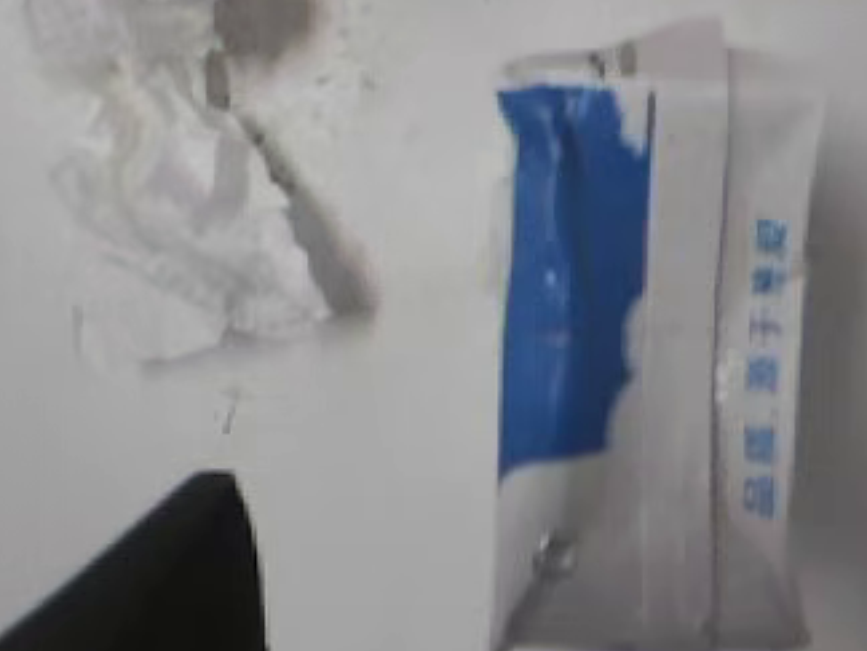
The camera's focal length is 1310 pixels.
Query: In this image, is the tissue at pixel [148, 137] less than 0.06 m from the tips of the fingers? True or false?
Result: false
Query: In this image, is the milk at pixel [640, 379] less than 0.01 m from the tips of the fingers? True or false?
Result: false
